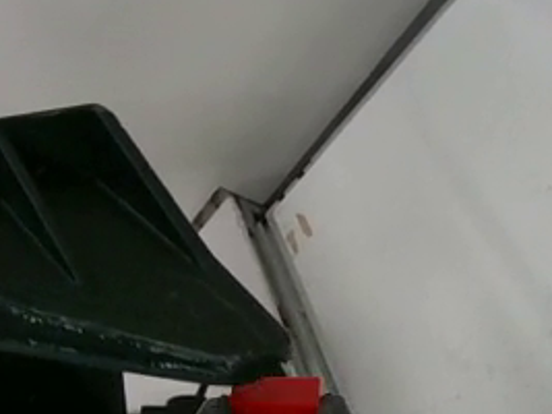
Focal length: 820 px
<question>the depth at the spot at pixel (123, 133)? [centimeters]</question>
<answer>18.5 centimeters</answer>
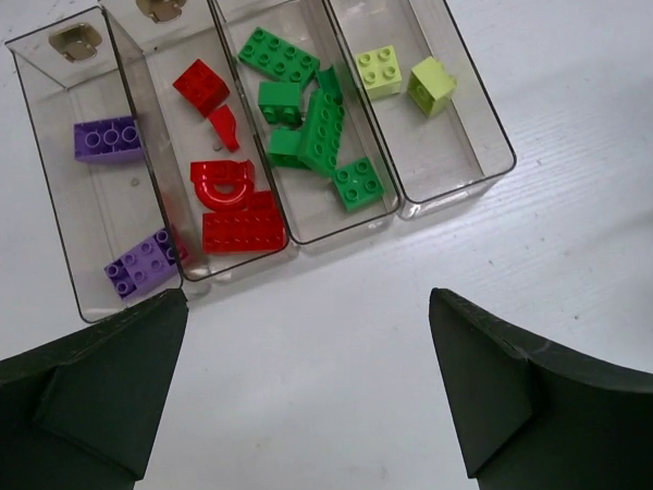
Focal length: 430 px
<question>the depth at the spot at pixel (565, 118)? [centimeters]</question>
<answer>34.2 centimeters</answer>
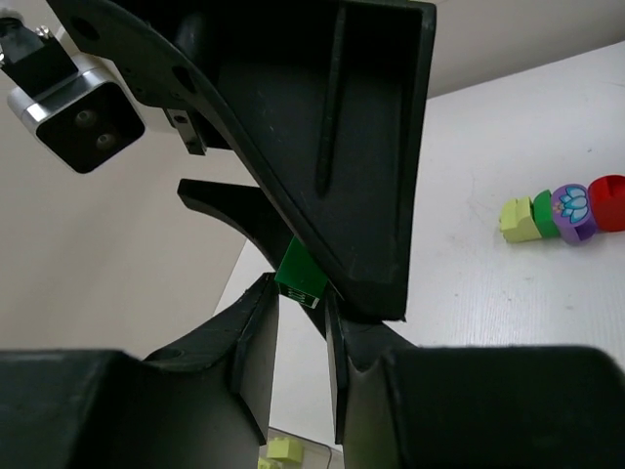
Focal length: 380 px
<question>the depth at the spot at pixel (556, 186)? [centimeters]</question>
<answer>50.6 centimeters</answer>
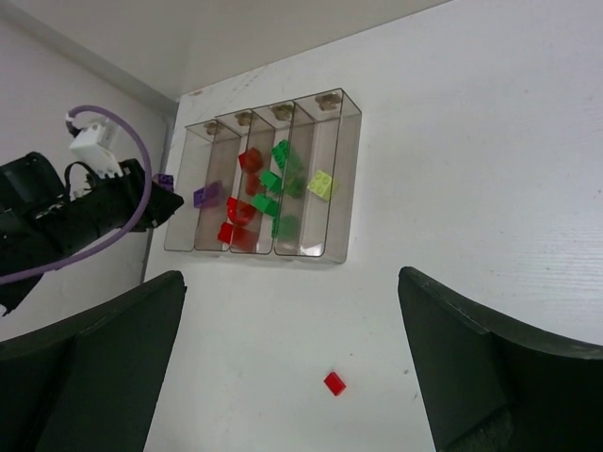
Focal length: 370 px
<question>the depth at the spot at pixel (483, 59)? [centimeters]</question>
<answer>45.9 centimeters</answer>
